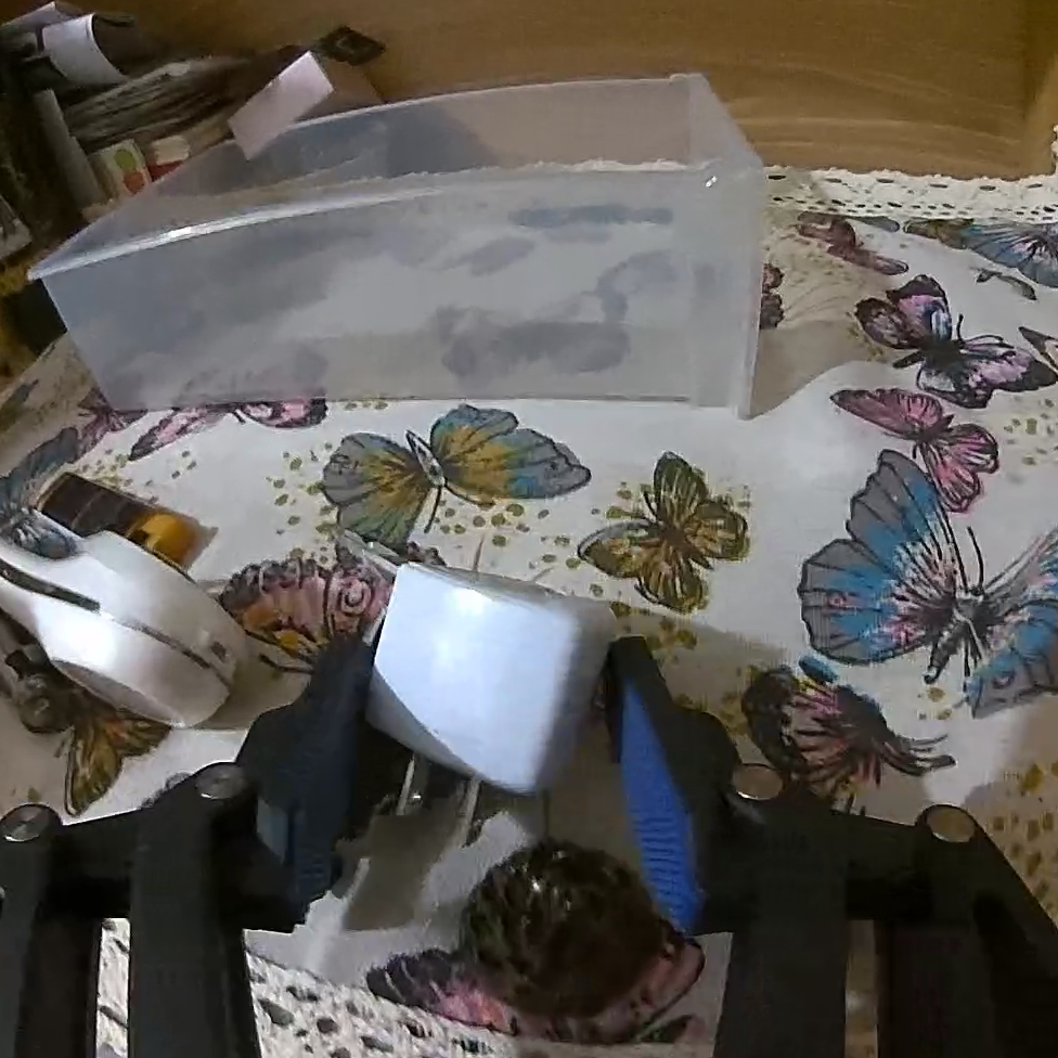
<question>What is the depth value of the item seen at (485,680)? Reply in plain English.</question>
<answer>The camera is separated from the item seen at (485,680) by 10.0 cm.</answer>
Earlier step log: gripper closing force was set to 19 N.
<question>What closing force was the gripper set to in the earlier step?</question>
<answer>19 N</answer>
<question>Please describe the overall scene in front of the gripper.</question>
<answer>A black gripper with blue pads is over a table covered with a butterfly-print cloth edged in lace, with a white block-like object between its jaws. A clear bin stands behind it, with a pile of mixed items at the upper left. A rounded white object lies to the left, and a dark, shiny round object sits near the bottom.</answer>
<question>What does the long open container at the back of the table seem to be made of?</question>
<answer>Translucent plastic</answer>
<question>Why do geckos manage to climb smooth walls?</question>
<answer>Their toe pads are covered in tiny hair-like structures that cling to surfaces.</answer>
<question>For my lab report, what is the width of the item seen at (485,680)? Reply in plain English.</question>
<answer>The item seen at (485,680) has a width of 3.5 cm.</answer>
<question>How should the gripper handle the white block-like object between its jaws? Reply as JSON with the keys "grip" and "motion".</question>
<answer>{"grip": "close both pads evenly on opposite sides with gentle pressure", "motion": "lift slowly and keep it level so it does not slip"}</answer>
